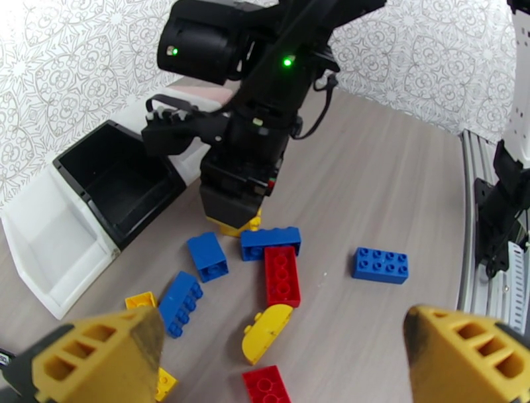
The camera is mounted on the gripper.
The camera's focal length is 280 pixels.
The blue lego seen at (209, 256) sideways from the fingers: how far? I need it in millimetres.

72 millimetres left

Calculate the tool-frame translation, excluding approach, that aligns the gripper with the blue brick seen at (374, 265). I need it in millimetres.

102 millimetres right and 113 millimetres down

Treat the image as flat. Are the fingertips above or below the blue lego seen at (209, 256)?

below

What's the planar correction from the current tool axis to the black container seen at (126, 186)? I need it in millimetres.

229 millimetres left and 76 millimetres down

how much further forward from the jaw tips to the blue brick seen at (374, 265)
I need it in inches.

6.0 inches

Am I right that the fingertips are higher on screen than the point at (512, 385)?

yes

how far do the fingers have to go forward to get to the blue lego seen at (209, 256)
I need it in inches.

5.9 inches

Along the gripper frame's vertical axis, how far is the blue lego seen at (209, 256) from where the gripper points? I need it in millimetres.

96 millimetres down

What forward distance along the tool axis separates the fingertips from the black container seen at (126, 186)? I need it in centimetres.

27.3 centimetres

